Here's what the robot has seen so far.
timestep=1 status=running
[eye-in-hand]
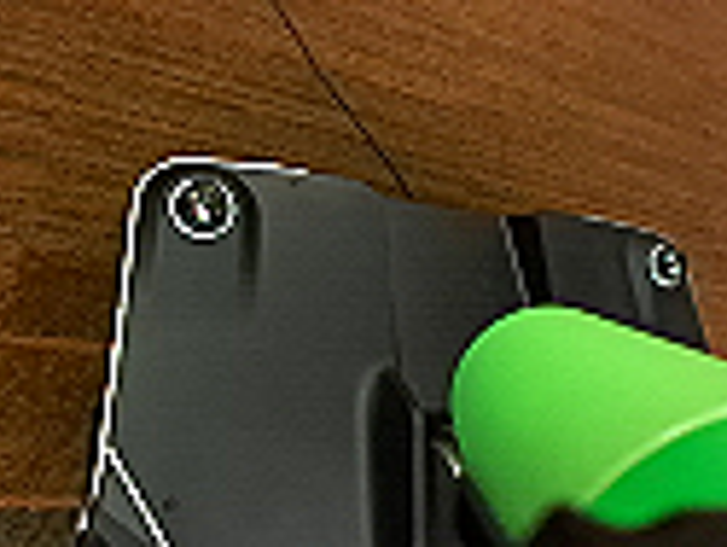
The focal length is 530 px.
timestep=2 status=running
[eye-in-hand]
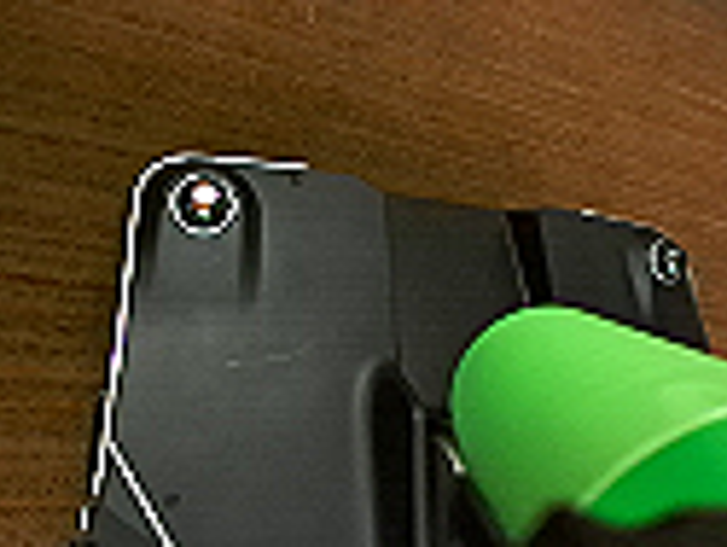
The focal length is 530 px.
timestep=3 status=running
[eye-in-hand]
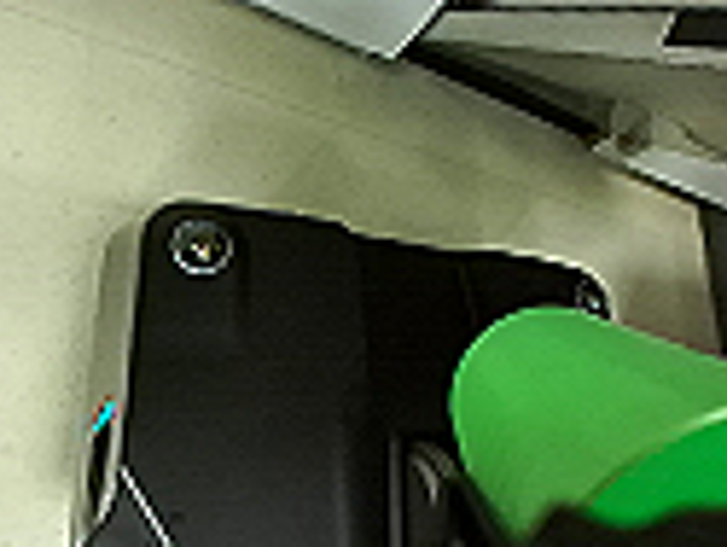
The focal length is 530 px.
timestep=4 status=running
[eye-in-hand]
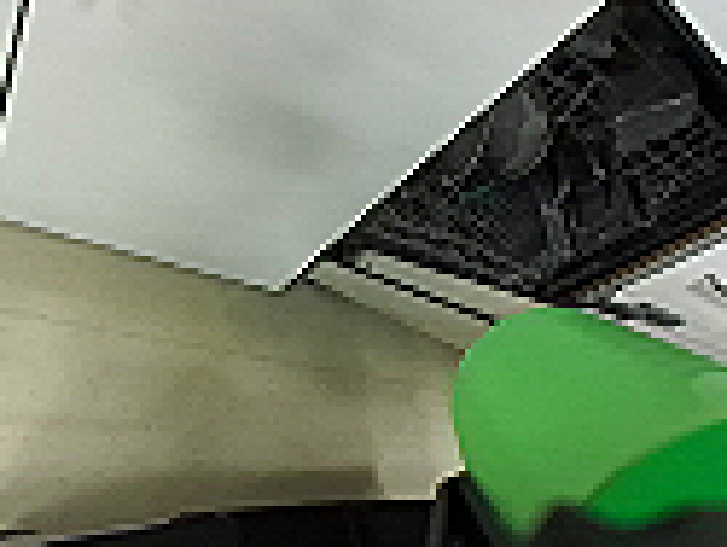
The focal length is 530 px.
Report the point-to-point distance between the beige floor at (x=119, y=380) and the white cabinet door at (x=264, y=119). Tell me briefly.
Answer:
Best guess: 50.2 cm.
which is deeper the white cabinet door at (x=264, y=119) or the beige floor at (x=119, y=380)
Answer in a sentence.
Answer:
I think the beige floor.
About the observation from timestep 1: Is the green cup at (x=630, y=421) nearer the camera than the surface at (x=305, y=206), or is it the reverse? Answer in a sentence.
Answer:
That would be the green cup at (x=630, y=421).
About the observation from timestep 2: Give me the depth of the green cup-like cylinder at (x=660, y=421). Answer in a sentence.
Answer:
The green cup-like cylinder at (x=660, y=421) sits about 10.8 cm away.
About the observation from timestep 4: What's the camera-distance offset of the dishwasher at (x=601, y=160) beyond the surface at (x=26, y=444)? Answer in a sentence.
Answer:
It's 19.8 cm deeper.
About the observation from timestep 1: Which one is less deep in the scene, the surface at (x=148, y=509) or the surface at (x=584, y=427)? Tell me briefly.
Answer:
The surface at (x=584, y=427).
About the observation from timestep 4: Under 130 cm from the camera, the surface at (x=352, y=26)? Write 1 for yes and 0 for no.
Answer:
1
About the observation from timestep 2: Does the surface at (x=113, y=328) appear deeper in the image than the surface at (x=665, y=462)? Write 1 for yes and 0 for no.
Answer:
1
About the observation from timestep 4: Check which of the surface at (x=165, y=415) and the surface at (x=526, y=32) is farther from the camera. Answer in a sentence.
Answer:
The surface at (x=165, y=415) sits farther back.
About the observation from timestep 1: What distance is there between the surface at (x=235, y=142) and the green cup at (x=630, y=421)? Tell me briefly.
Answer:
Close to 53.4 cm.
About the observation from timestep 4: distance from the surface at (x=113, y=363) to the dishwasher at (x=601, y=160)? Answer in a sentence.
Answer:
I'd say 92.5 cm.
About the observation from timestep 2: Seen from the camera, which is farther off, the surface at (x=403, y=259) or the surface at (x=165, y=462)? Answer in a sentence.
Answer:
That's the surface at (x=403, y=259).
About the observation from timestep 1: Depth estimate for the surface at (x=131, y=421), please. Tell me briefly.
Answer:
Around 39.1 cm.
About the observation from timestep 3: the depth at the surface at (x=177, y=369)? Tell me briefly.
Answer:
About 46.3 cm from the camera.
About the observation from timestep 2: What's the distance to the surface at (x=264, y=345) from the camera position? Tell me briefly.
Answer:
About 43.8 cm from the camera.
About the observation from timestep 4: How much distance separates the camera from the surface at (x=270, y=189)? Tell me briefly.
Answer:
Estimated at 76.9 cm.
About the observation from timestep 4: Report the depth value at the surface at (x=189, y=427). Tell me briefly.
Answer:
90.0 cm, roughly.
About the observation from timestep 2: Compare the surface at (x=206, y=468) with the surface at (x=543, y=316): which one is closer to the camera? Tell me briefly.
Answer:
The surface at (x=543, y=316), I think.
